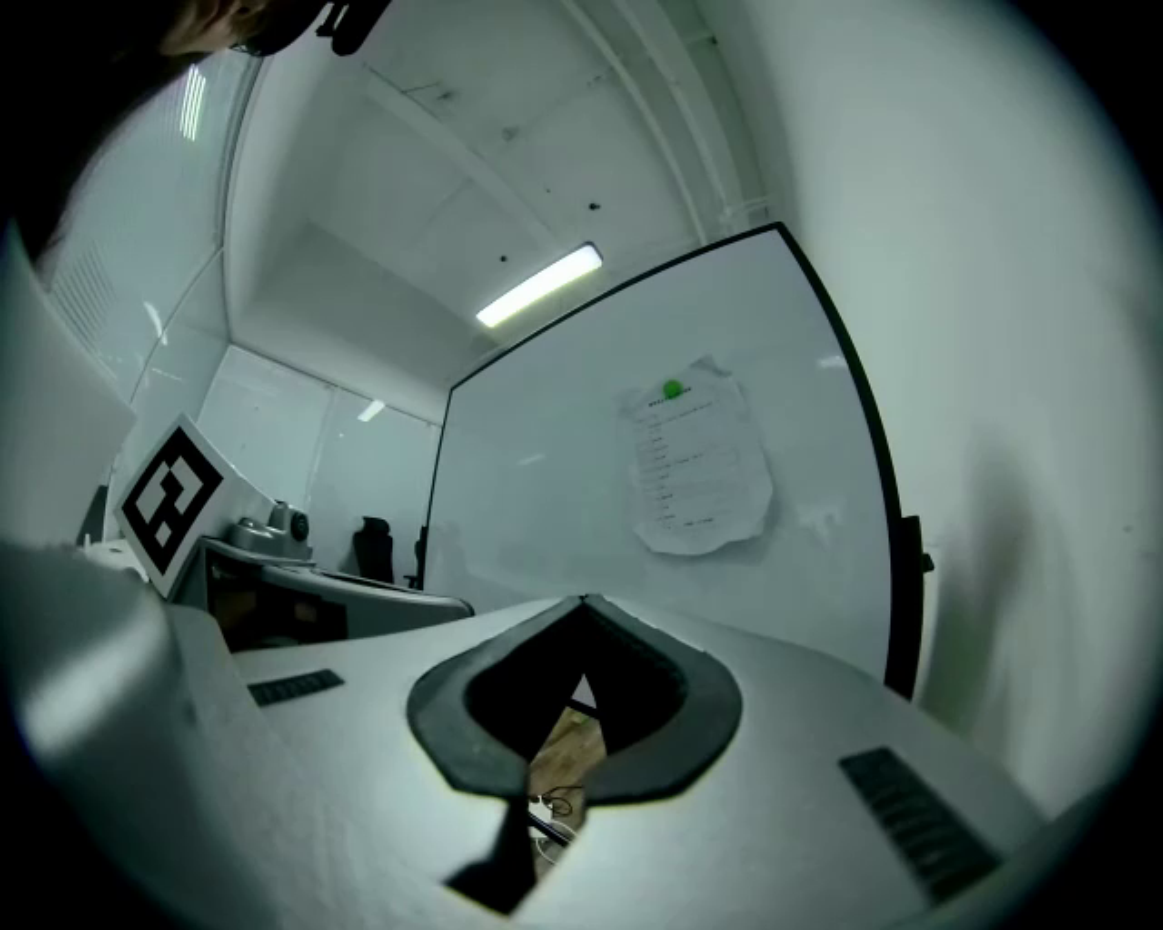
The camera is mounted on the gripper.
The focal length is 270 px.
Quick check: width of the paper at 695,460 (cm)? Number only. 20.9
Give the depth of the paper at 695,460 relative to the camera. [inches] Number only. 15.7
